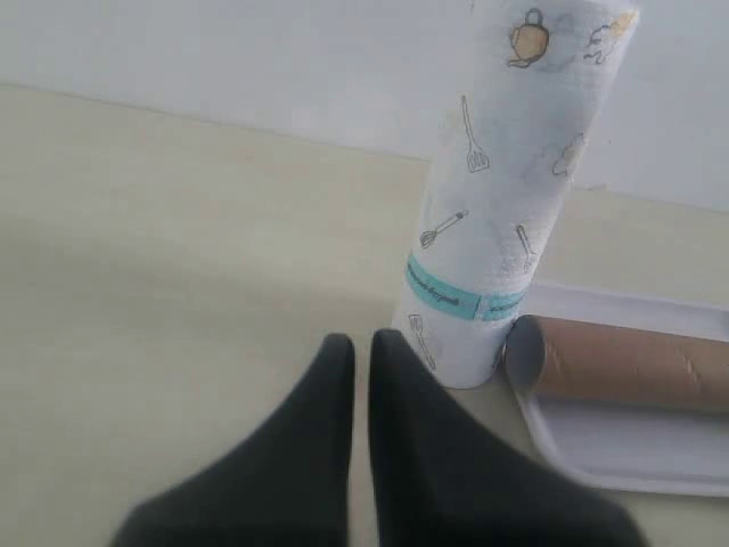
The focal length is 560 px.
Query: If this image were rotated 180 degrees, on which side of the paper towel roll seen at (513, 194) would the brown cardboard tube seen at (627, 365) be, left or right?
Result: left
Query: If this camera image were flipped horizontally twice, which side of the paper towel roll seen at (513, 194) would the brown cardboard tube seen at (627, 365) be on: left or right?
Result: right
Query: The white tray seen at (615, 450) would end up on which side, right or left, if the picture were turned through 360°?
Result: right
